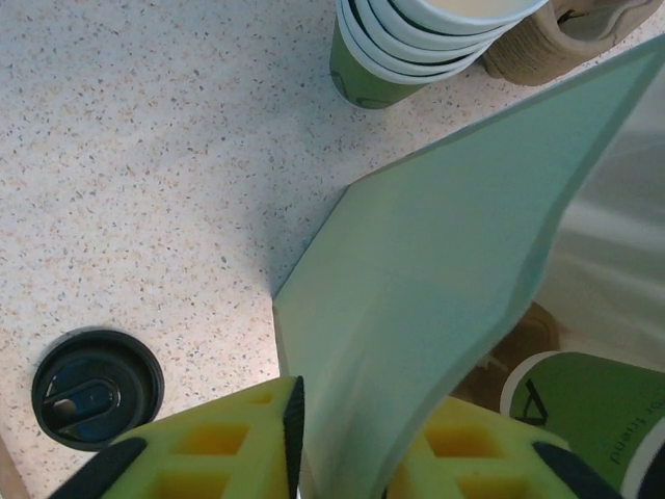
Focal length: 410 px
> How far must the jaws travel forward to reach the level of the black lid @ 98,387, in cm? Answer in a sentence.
To be level with the black lid @ 98,387, the gripper must still advance 14.2 centimeters.
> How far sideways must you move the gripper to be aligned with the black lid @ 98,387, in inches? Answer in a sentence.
Compared with the fingertips, the black lid @ 98,387 sits off to the side by 6.8 inches left.
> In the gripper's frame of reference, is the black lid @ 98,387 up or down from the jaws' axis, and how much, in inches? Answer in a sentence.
The up/down offset of the black lid @ 98,387 from the tool axis, in the gripper frame, is 5.8 inches down.
